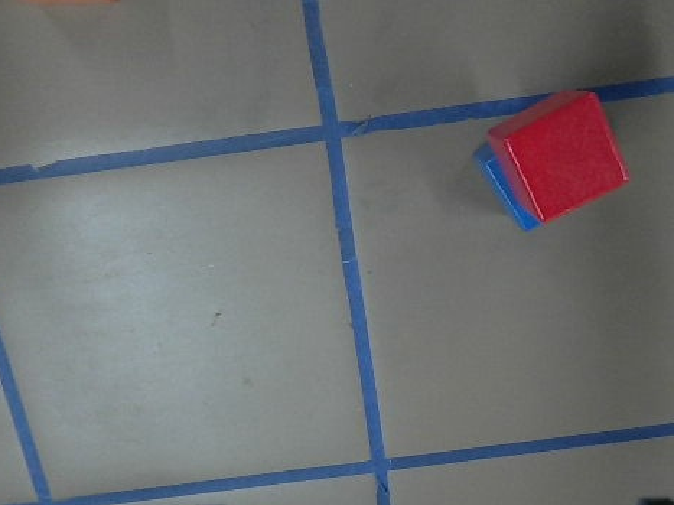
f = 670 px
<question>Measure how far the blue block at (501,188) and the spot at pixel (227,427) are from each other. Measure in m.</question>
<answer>Around 0.255 m, point to point.</answer>
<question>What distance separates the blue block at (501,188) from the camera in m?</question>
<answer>It's roughly 0.377 m from the lens.</answer>
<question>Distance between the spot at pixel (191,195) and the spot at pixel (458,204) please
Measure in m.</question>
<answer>It's about 0.171 m.</answer>
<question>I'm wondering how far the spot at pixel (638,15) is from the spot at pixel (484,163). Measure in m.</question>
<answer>Around 0.136 m.</answer>
